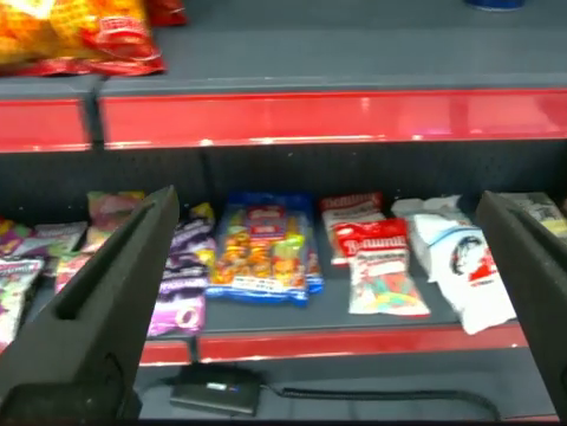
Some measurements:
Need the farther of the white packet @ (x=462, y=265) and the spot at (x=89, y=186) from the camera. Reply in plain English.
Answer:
Comparing the white packet @ (x=462, y=265) with the spot at (x=89, y=186), the object at greater depth is the spot at (x=89, y=186).
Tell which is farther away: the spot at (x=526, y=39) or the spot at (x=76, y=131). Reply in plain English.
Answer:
Between the spot at (x=76, y=131) and the spot at (x=526, y=39), the one that lies farther from the camera is the spot at (x=526, y=39).
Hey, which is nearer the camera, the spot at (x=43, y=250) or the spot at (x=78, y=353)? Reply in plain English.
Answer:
Of the spot at (x=43, y=250) and the spot at (x=78, y=353), the one in front from the camera's view is the spot at (x=78, y=353).
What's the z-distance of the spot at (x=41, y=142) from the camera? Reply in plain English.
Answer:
The distance between the lens and the spot at (x=41, y=142) is 31.4 cm.
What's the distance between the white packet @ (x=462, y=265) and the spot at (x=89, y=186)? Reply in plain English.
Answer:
The estimated distance from the spot at (x=89, y=186) to the white packet @ (x=462, y=265) is 66.7 cm.
